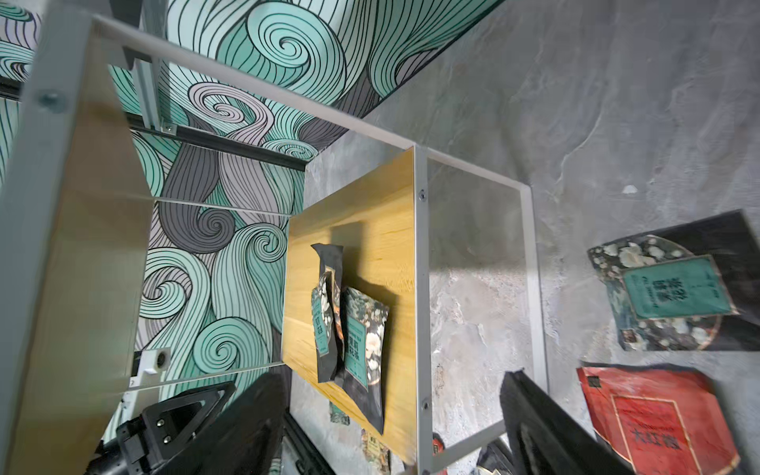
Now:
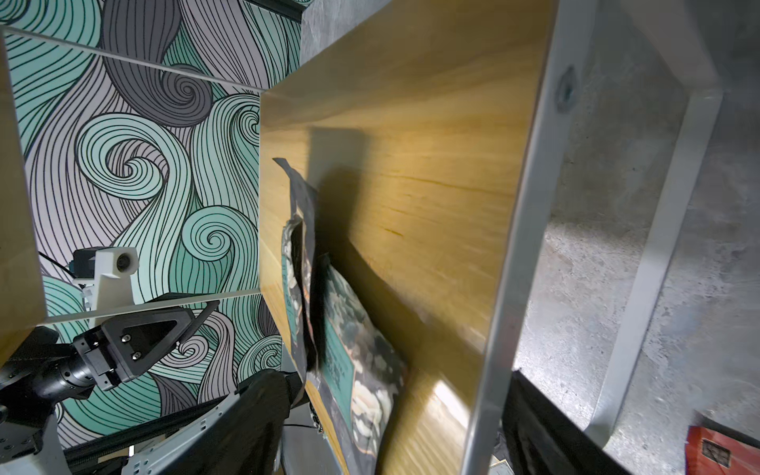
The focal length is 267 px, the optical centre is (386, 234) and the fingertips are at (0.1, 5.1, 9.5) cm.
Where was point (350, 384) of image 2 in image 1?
[364, 343]
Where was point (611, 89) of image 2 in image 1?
[489, 191]
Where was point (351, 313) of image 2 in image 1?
[362, 302]
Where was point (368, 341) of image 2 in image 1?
[371, 307]
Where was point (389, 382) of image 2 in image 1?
[382, 318]
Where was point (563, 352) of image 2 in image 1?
[508, 354]
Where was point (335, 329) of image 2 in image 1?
[354, 317]
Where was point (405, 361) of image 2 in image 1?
[388, 305]
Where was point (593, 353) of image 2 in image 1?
[523, 346]
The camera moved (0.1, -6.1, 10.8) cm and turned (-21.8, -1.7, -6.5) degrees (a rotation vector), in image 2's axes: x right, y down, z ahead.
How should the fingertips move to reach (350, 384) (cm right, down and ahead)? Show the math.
Same point in image 1: (364, 343)
Lens distortion: small
With the camera's turn undone = (364, 343) rotated by (21.8, 1.7, 6.5) degrees = (368, 234)
Shift in y = 234 - 384 = -150 px
Pixels from centre = 234 - 234 = 0 px
Depth = (focal length * move down - pixels from centre * move ahead) / shift = (267 * (-6.1) - 0 * 10.8) / (-150) = (-1628.7 - 0) / (-150) = -1628.7 / (-150) = 10.9 cm
Right of the camera ≈ -1.5 cm
Down from the camera ≈ 5.7 cm
From the fingertips = (right, down, depth) - fingertips = (-1.5, 5.7, 10.9) - (0.1, 5.1, 9.5) = (-1.6, 0.6, 1.4) cm
If I closed now, would that point be between the fingertips? maybe
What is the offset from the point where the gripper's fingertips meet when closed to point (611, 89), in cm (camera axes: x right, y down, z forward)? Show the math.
Same point in image 1: (489, 191)
Lens distortion: small
With the camera's turn undone = (489, 191) rotated by (21.8, 1.7, 6.5) degrees = (525, 88)
Shift in x = 525 - 611 = -86 px
Pixels from centre = 525 - 386 = 139 px
Depth = (focal length * move right - pixels from centre * move ahead) / shift = (267 * 0.1 - 139 * 10.8) / (-86) = (26.7 - 1501.2) / (-86) = -1474.5 / (-86) = 17.1 cm
Right of the camera ≈ 14.4 cm
Down from the camera ≈ -8.7 cm
From the fingertips = (right, down, depth) - fingertips = (14.4, -8.7, 17.1) - (0.1, 5.1, 9.5) = (14.3, -13.8, 7.6) cm
If I closed now, would that point be between the fingertips? no
